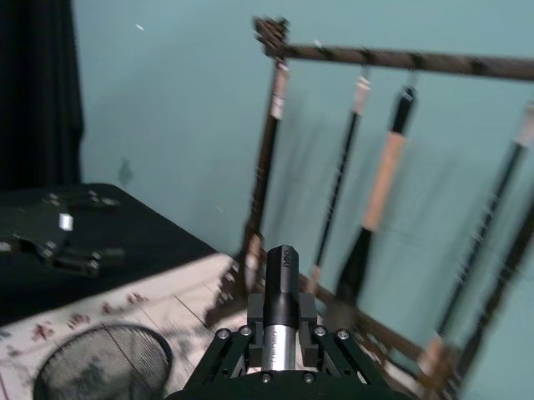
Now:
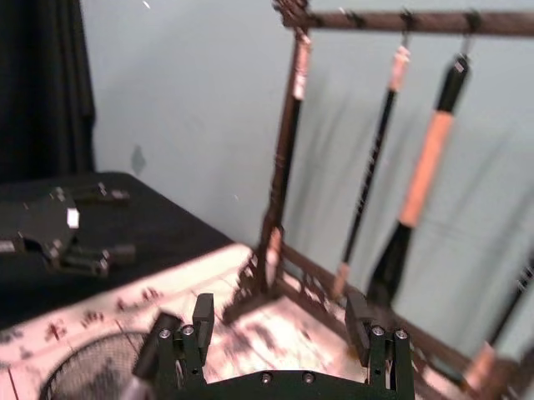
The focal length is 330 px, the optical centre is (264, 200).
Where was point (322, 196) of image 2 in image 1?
[298, 207]
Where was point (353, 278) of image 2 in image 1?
[324, 280]
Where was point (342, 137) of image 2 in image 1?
[316, 153]
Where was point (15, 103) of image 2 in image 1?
out of view
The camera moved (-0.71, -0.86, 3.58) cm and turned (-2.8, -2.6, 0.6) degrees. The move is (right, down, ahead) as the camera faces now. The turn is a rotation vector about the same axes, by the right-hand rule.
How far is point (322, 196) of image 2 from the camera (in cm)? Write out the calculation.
Same point in image 1: (298, 207)
Lens distortion: small
With the camera's turn undone = (298, 207) rotated by (2.8, 2.6, -0.6) degrees = (313, 190)
Shift in x = 313 - 322 = -9 px, too small to triangulate
Depth by eye ~ 45.6 cm
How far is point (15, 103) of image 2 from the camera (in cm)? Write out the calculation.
Same point in image 1: out of view, so can't triangulate
Depth by eye ~ 80.7 cm
